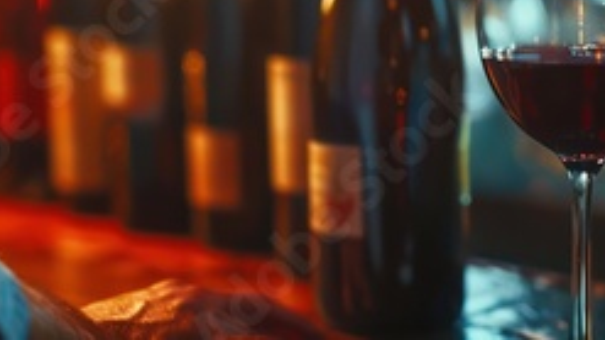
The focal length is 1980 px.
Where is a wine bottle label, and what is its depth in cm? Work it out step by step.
Position in the image: (74, 116)
Edge pixels: (64, 28), (82, 192)
Span in pixels = sqrt((82 - 64)**2 + (192 - 28)**2) = 165 px
Physical span ~ 12.0 cm
Depth = focal length * physical span / span in pixels = 1980 * 12.0 / 165 = 144.0 cm
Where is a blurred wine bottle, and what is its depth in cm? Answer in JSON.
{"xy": [79, 42], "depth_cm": 145.8}
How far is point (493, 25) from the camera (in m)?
1.040
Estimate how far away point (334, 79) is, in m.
1.189
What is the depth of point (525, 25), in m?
1.034
